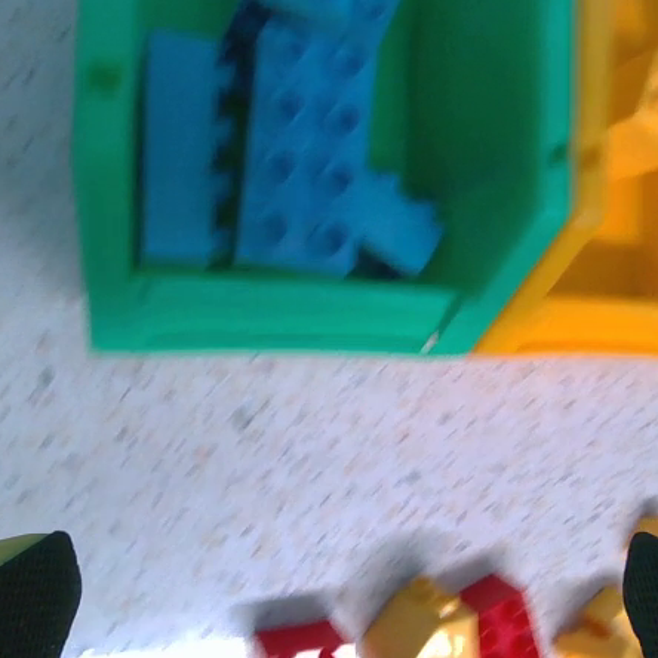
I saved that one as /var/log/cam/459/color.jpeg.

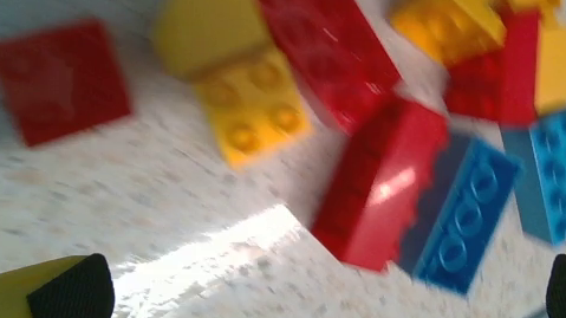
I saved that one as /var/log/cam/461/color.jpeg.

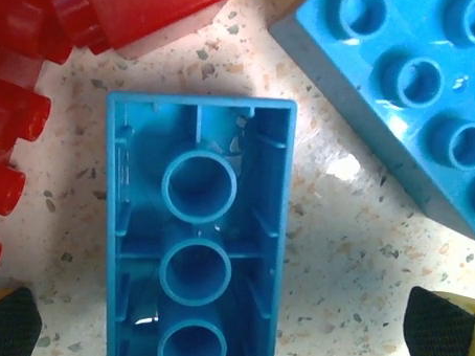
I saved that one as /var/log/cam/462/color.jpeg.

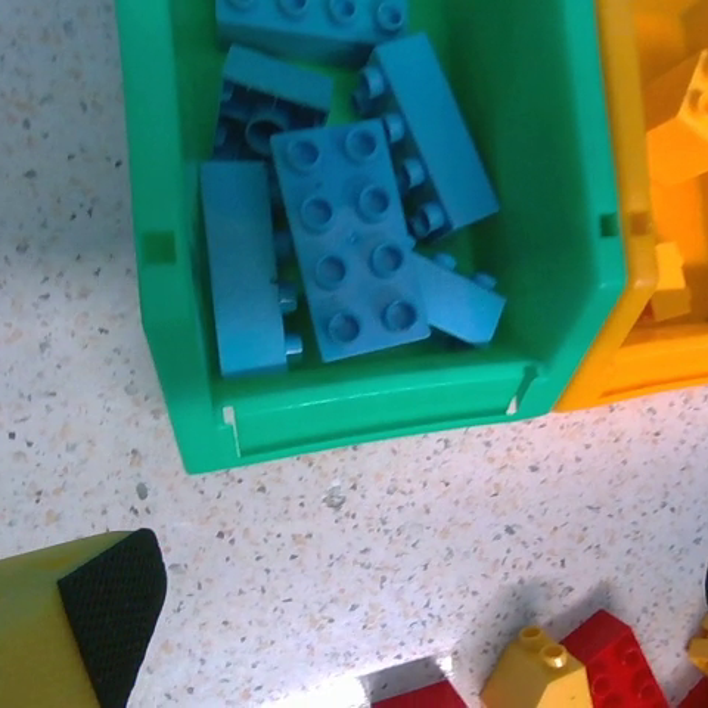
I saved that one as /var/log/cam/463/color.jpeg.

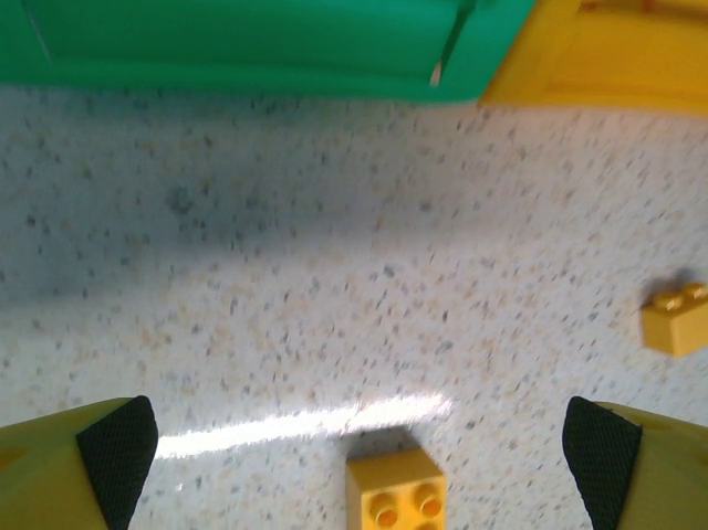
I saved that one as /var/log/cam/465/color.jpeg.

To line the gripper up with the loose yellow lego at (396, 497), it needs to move 0.013 meters right.
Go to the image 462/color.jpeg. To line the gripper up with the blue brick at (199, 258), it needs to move 0.004 meters left.
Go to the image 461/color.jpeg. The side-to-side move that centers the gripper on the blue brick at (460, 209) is 0.054 meters right.
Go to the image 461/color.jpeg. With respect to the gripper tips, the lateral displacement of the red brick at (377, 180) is 0.017 meters right.
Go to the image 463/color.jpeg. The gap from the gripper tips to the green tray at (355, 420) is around 0.084 meters.
